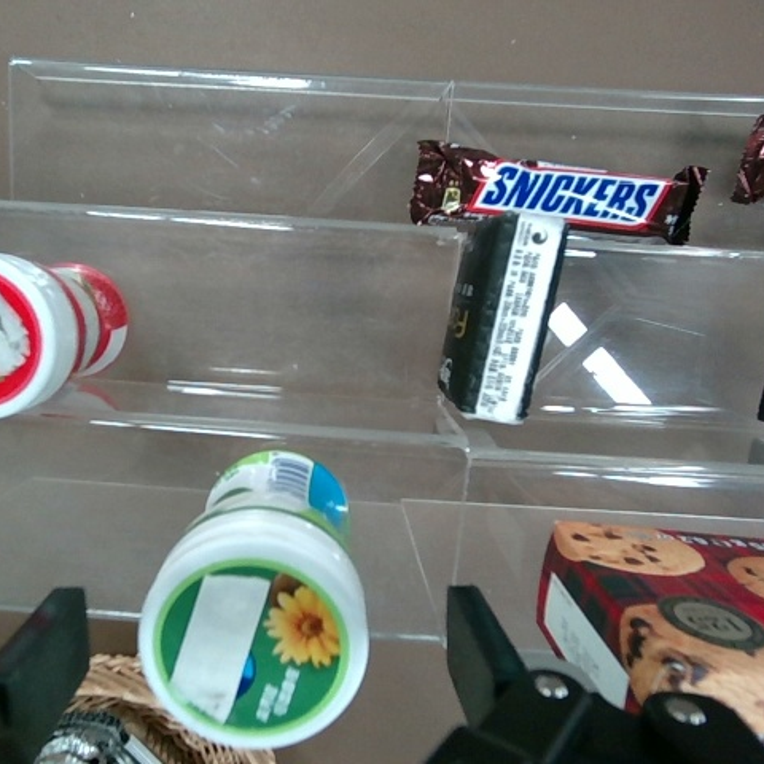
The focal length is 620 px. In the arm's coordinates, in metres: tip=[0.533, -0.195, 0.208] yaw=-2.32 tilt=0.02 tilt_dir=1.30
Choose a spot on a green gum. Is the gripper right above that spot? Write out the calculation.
Green gum: pixel (255, 640)
Where the gripper would land: (269, 593)
Offset right in the picture ≈ -0.002 m
Offset up in the picture ≈ -0.005 m
Picture right, in the arm's axes = (cos(yaw), sin(yaw)) = (cos(-2.32), sin(-2.32)) = (-0.681, -0.732)
Picture up, in the arm's axes = (-sin(yaw), cos(yaw)) = (0.732, -0.681)
Move = offset right × picture right + offset up × picture up = -0.002 × (-0.681, -0.732) + (-0.005) × (0.732, -0.681) = (-0.002, 0.005) m
Goal = tip + move = (0.533, -0.195) + (-0.002, 0.005) = (0.531, -0.190) m
Length of the move = √((-0.002)² + 0.005²) = 0.005 m
Lined up (within 0.02 m)? 0.005 < 0.02, so yes
